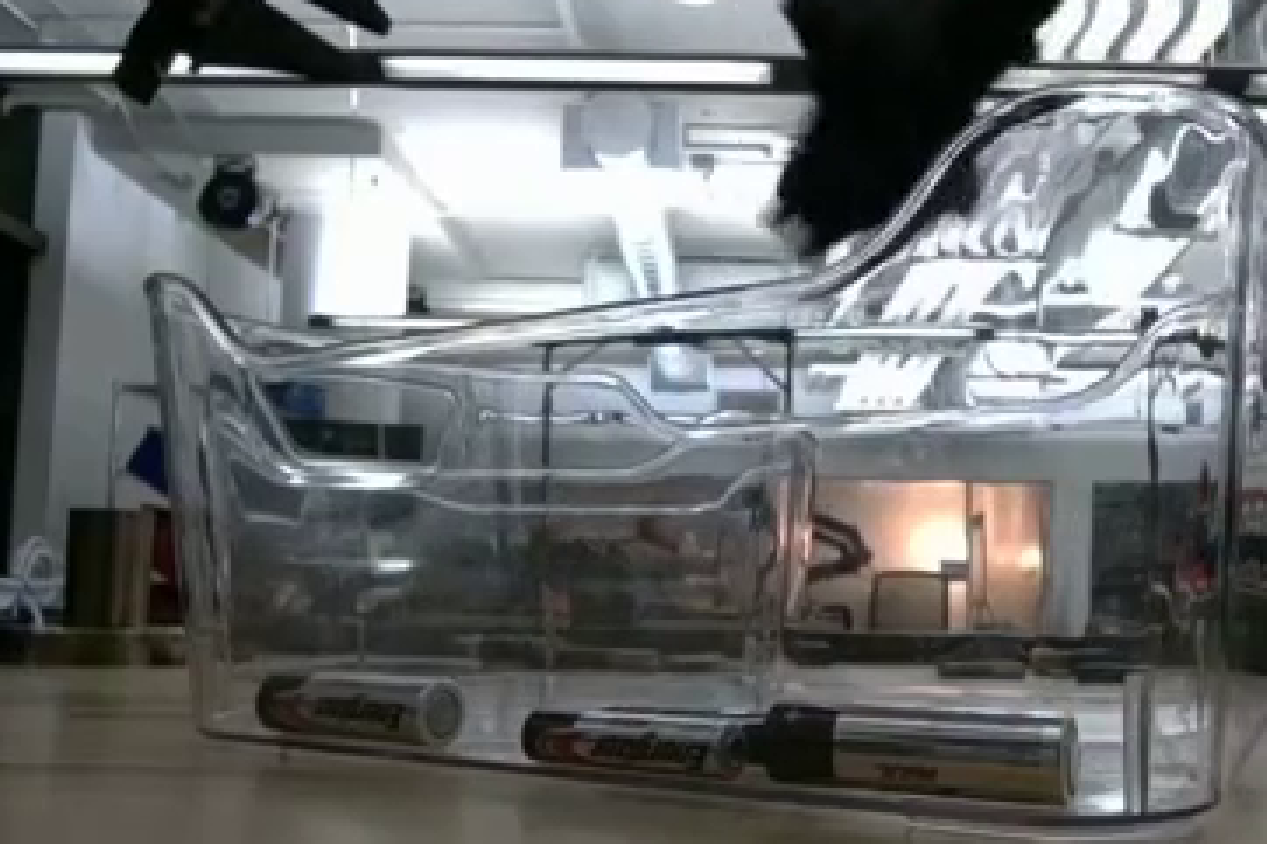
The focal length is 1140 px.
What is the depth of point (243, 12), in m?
0.565
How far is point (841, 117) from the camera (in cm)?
50.9
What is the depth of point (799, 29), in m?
0.562
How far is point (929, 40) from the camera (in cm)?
45.4
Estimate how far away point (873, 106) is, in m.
0.483
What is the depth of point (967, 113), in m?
0.523
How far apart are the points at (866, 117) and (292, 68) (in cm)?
29.3
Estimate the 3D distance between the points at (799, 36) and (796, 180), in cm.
10.1
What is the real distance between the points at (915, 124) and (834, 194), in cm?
7.1
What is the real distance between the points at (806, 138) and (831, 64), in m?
0.034
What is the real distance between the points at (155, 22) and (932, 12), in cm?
38.1
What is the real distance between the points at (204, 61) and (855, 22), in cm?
32.8
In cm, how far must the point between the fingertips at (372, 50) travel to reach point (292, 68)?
4.0
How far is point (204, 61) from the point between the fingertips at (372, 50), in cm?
7.9
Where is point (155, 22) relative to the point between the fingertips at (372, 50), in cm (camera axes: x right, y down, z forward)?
-10.3, -0.9, -1.4
